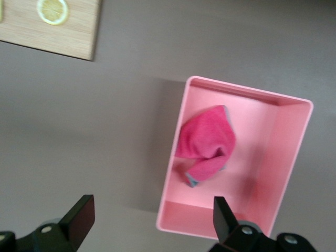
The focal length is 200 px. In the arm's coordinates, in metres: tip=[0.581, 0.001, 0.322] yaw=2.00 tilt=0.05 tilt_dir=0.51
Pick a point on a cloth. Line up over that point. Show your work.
Cloth: pixel (207, 147)
Spot straight below the gripper: (162, 129)
Error right in the image ≈ 0.097 m
Error up in the image ≈ -0.033 m
Image right, in the arm's axes = (cos(yaw), sin(yaw)) = (cos(2.00), sin(2.00)) = (-0.416, 0.909)
Image up, in the arm's axes = (-sin(yaw), cos(yaw)) = (-0.909, -0.416)
Move = error right · image right + error up · image up = 0.097 · (-0.416, 0.909) + (-0.033) · (-0.909, -0.416) = (-0.010, 0.102) m
Goal = tip + move = (0.581, 0.001) + (-0.010, 0.102) = (0.571, 0.103) m
Distance to move = √((-0.010)² + 0.102²) = 0.102 m
Already lined up (within 0.02 m)? 0.102 ≥ 0.02, so no
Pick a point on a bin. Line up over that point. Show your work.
Bin: pixel (294, 152)
Spot straight below the gripper: (162, 129)
Error right in the image ≈ 0.264 m
Error up in the image ≈ -0.035 m
Image right, in the arm's axes = (cos(yaw), sin(yaw)) = (cos(2.00), sin(2.00)) = (-0.416, 0.909)
Image up, in the arm's axes = (-sin(yaw), cos(yaw)) = (-0.909, -0.416)
Move = error right · image right + error up · image up = 0.264 · (-0.416, 0.909) + (-0.035) · (-0.909, -0.416) = (-0.078, 0.255) m
Goal = tip + move = (0.581, 0.001) + (-0.078, 0.255) = (0.503, 0.256) m
Distance to move = √((-0.078)² + 0.255²) = 0.267 m
Already lined up (within 0.02 m)? 0.267 ≥ 0.02, so no
